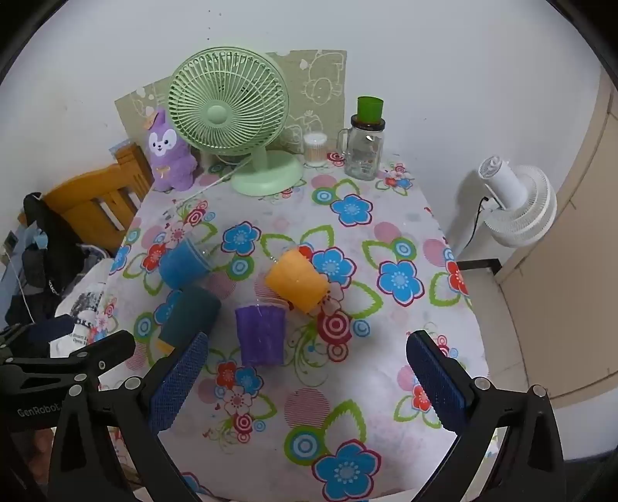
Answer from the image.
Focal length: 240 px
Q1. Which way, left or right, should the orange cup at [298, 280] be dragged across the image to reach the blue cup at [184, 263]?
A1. left

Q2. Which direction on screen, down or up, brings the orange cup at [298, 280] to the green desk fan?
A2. up

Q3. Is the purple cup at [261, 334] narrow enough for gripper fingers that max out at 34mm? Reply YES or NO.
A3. NO.

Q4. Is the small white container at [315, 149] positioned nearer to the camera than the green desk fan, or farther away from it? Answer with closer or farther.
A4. farther

